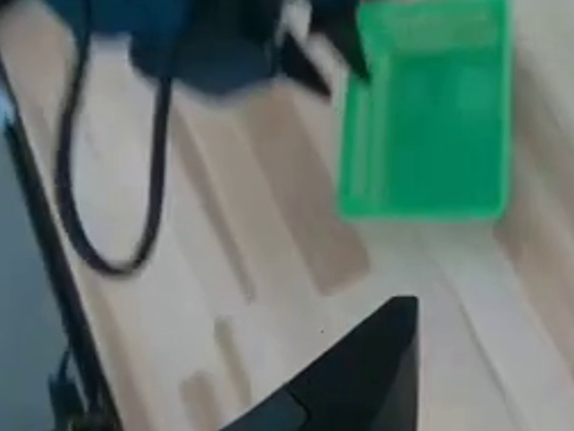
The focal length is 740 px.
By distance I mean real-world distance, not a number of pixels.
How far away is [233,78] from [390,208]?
0.635ft

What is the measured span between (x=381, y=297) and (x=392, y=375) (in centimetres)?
45.5

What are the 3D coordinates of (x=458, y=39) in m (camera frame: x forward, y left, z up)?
(0.519, -0.126, 0.129)

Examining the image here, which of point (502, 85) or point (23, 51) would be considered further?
point (23, 51)

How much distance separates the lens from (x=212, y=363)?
0.578 m

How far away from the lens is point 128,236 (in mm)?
639

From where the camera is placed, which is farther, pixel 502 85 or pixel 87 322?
pixel 87 322

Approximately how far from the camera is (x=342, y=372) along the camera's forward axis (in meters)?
0.077

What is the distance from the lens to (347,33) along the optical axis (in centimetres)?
41.5

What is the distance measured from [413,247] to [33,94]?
0.397 m

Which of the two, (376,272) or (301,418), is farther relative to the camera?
(376,272)

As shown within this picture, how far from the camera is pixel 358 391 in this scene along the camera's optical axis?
2.85 inches

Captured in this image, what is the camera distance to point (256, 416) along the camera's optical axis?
0.069 metres

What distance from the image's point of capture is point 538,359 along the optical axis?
46.3 cm

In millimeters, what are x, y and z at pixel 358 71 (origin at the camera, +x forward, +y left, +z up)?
(443, -45, 87)

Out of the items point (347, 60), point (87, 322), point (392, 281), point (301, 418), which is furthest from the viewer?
point (87, 322)

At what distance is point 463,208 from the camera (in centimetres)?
50.5

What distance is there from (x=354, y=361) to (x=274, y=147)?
51.6 cm

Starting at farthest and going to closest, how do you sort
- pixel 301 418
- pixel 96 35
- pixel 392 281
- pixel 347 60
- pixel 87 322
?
1. pixel 87 322
2. pixel 392 281
3. pixel 347 60
4. pixel 96 35
5. pixel 301 418

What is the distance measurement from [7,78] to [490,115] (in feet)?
1.520

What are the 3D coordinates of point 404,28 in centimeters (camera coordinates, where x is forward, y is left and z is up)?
(52.2, -8.6, 13.6)

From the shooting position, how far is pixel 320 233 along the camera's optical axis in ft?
1.828

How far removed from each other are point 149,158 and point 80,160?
70mm
